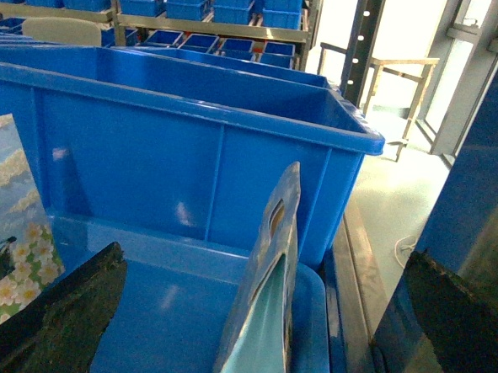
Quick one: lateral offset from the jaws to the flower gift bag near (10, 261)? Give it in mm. 195 millimeters left, more or less.
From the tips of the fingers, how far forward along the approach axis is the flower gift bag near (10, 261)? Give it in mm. 125 millimeters along the approach axis.
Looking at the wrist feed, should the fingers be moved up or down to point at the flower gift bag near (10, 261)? Move down in the image.
